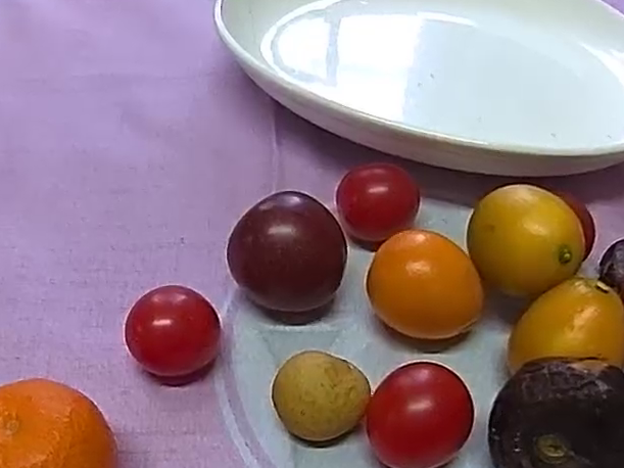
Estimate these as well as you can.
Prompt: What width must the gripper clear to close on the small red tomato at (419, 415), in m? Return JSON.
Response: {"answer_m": 0.031}

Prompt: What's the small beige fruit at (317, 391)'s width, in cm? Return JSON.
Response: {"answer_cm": 2.6}

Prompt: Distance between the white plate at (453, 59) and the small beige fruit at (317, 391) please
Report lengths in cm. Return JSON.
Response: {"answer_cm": 23.8}

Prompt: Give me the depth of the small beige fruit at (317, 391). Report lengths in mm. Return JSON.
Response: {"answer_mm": 170}

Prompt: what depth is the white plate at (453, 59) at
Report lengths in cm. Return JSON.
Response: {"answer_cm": 32.5}

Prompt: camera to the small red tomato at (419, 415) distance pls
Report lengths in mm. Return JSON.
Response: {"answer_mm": 163}

